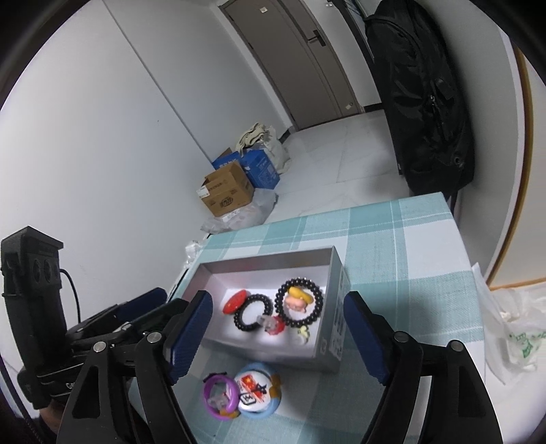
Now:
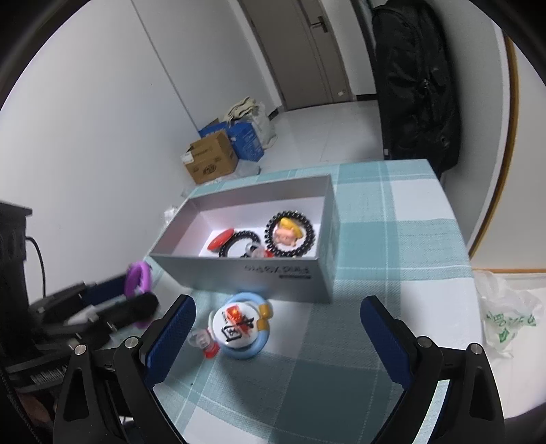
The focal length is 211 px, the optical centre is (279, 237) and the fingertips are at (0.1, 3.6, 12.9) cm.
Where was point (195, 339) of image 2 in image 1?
[216, 401]
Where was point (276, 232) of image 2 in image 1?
[286, 301]
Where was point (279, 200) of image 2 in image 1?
[287, 268]
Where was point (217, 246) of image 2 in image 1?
[231, 310]
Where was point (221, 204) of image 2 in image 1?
[232, 269]
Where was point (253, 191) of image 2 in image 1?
[260, 259]
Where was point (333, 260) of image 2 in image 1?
[339, 335]
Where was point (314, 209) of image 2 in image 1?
[321, 277]
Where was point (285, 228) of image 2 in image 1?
[294, 297]
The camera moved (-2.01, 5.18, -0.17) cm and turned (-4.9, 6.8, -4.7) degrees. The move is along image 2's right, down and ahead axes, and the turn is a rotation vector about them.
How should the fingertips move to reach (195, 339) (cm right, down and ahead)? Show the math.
In image 1: (216, 401)
Lens distortion: too large to triangulate
Depth by eye ≈ 17.6 cm
Right of the camera ≈ -8.1 cm
Down from the camera ≈ 9.8 cm
Offset = (right, down, depth) − fingertips = (-8.1, 9.8, 17.6) − (0.1, 3.6, 12.9) = (-8.2, 6.2, 4.7) cm
Would closing now pinch that exact spot? no
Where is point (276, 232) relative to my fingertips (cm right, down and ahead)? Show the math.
In image 1: (286, 301)
Lens distortion: small
With the camera's turn undone = (286, 301) rotated by (4.9, -6.8, 4.7) degrees = (257, 281)
Parallax in y = 281 − 232 = 49 px
Pixels from centre = 281 − 237 = 44 px
Depth = (focal length × move down − pixels from centre × move ahead) ÷ parallax = (211 × 5.18 − 44 × (-0.17)) ÷ 49 = (1092.98 − (-7.48)) ÷ 49 = 1100.46 ÷ 49 = 22.5 cm
Right of the camera = (x − centre x) × depth ÷ focal length = (276 − 279) × 22.5 ÷ 211 = -0.3 cm
Down from the camera = (y − centre y) × depth ÷ focal length = (232 − 237) × 22.5 ÷ 211 = -0.5 cm
Offset = (right, down, depth) − fingertips = (-0.3, -0.5, 22.5) − (0.1, 3.6, 12.9) = (-0.4, -4.1, 9.6) cm
Would closing now pinch that exact spot? no
